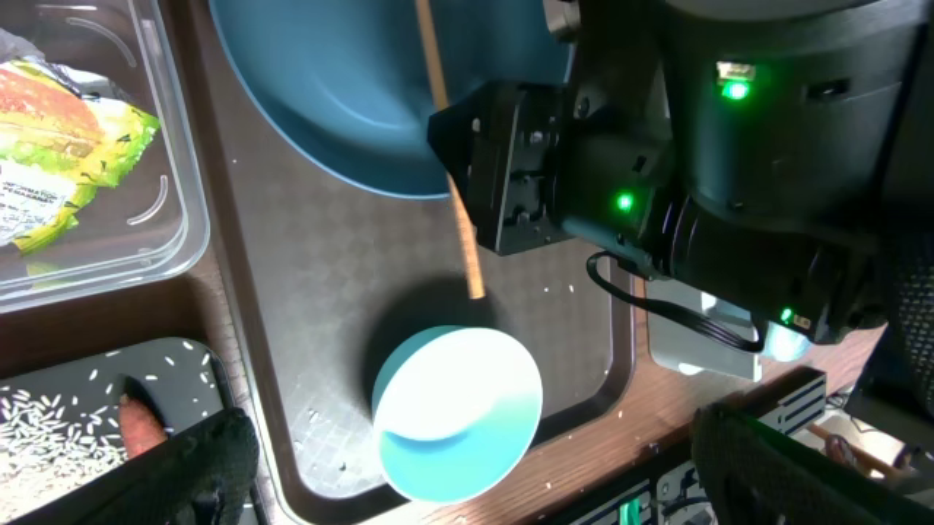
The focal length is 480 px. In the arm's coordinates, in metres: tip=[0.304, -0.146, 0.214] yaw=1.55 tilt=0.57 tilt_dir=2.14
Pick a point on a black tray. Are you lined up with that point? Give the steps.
Black tray: pixel (342, 255)
Where the gripper would land: (297, 268)
Offset right in the picture ≈ 0.028 m
Offset up in the picture ≈ 0.006 m
Picture right, in the arm's axes = (cos(yaw), sin(yaw)) = (cos(1.55), sin(1.55)) = (0.021, 1.000)
Picture up, in the arm's axes = (-sin(yaw), cos(yaw)) = (-1.000, 0.021)
Move = offset right × picture right + offset up × picture up = 0.028 × (0.021, 1.000) + 0.006 × (-1.000, 0.021) = (-0.005, 0.028) m
New position = tip + move = (0.304, -0.146) + (-0.005, 0.028) = (0.299, -0.118) m
Distance to move = √((-0.005)² + 0.028²) = 0.028 m
Lined up (within 0.02 m)? 0.028 ≥ 0.02, so no
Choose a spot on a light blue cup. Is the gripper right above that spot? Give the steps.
Light blue cup: pixel (445, 464)
Where the gripper would land: (297, 268)
Offset right in the picture ≈ 0.091 m
Offset up in the picture ≈ -0.143 m
Picture right, in the arm's axes = (cos(yaw), sin(yaw)) = (cos(1.55), sin(1.55)) = (0.021, 1.000)
Picture up, in the arm's axes = (-sin(yaw), cos(yaw)) = (-1.000, 0.021)
Move = offset right × picture right + offset up × picture up = 0.091 × (0.021, 1.000) + (-0.143) × (-1.000, 0.021) = (0.145, 0.088) m
New position = tip + move = (0.304, -0.146) + (0.145, 0.088) = (0.449, -0.058) m
Distance to move = √(0.145² + 0.088²) = 0.170 m
Lined up (within 0.02 m)? 0.170 ≥ 0.02, so no
